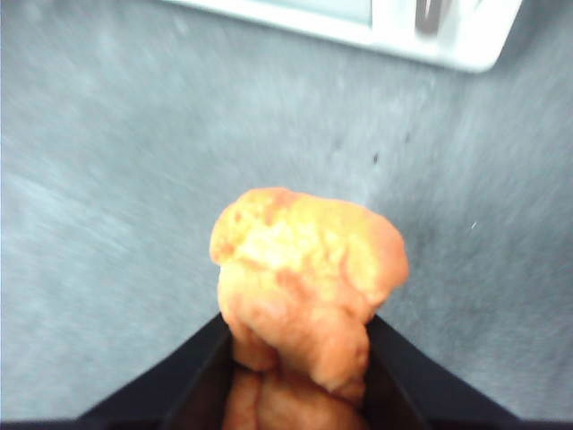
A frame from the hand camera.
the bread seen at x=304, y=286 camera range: 86 millimetres
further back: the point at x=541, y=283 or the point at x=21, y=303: The point at x=21, y=303
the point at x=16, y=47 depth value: 313 millimetres
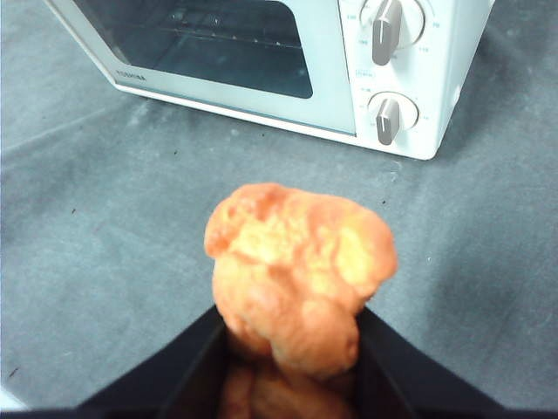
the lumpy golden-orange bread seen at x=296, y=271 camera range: 88 millimetres
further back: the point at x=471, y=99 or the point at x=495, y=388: The point at x=471, y=99
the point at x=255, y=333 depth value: 86 millimetres
